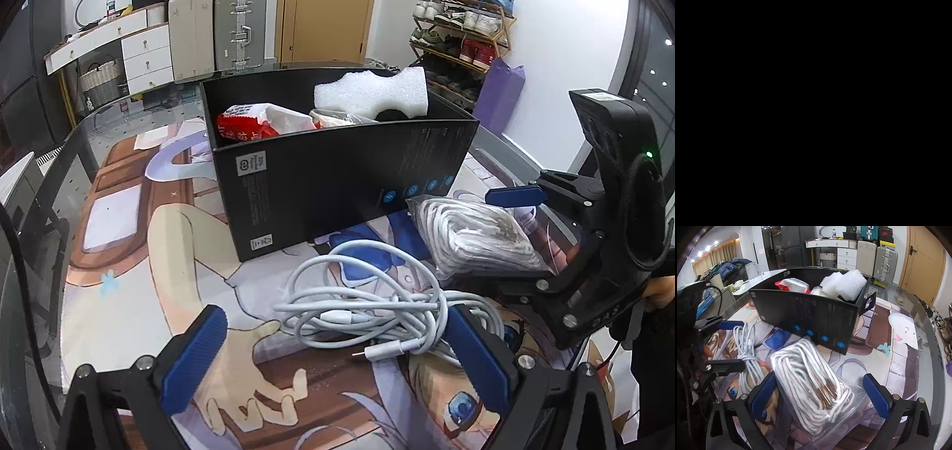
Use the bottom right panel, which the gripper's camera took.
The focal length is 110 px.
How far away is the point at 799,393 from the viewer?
0.304 ft

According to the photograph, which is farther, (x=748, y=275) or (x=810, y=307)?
(x=748, y=275)

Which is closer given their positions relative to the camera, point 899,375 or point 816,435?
point 816,435

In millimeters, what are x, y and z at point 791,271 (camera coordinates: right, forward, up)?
(-65, 195, 170)

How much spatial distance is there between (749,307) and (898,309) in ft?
1.339

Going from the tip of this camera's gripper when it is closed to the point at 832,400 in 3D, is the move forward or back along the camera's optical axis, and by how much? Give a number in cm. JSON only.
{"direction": "back", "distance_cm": 4.1}

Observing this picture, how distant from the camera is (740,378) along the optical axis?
112mm

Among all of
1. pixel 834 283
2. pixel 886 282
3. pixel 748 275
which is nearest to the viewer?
pixel 834 283

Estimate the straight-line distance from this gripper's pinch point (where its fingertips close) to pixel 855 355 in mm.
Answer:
53

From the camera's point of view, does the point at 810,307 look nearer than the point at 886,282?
Yes

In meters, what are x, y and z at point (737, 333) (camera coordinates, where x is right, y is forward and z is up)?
(-0.118, 0.116, 0.017)

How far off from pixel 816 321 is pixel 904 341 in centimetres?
16.5

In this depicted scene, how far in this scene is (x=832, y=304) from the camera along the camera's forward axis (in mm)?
89

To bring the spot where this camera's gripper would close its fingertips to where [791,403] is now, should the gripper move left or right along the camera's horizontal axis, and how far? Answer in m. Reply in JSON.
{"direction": "left", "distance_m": 0.028}

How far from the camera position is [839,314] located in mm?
93

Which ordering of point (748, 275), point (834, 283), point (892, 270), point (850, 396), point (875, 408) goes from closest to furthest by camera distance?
point (875, 408), point (850, 396), point (834, 283), point (748, 275), point (892, 270)

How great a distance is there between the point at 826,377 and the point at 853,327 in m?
0.055

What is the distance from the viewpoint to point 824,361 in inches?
4.46

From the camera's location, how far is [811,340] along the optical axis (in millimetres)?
150

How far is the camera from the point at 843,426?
3.28 inches

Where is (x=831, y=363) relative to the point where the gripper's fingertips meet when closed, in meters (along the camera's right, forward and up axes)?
(0.014, 0.003, 0.014)

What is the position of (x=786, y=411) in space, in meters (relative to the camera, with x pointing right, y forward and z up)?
(-0.037, 0.097, -0.073)

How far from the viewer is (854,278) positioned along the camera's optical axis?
105 millimetres

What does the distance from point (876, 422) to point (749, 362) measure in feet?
0.554

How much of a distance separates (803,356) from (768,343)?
7.9 centimetres

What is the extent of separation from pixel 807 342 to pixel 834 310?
0.172 feet

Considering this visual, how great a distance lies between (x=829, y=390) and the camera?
0.306 feet
